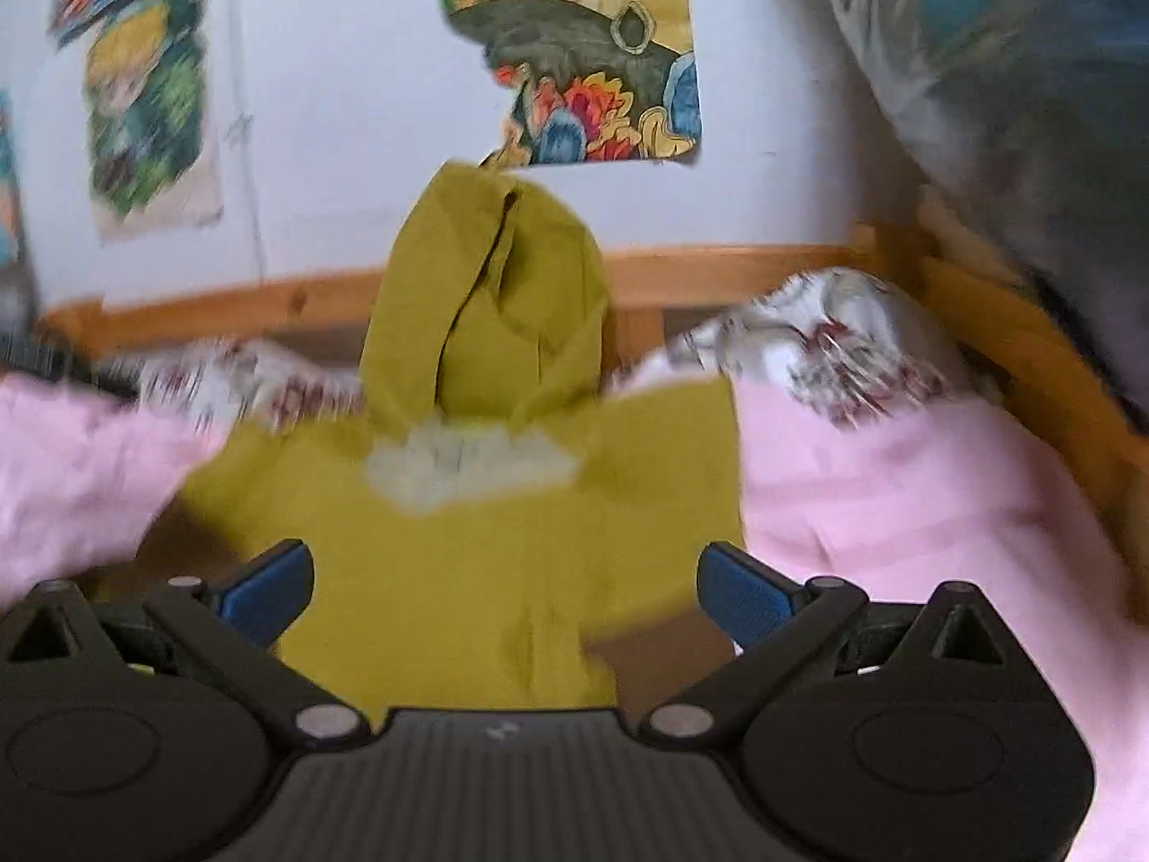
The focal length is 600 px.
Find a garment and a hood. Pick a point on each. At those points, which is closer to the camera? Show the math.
Garment: pixel (464, 568), depth ≈ 36.3 cm
Hood: pixel (491, 304), depth ≈ 53.4 cm
Depths: 36.3 < 53.4
Answer: garment
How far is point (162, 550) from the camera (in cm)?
43.1
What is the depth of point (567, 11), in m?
0.531
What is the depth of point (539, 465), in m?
0.437
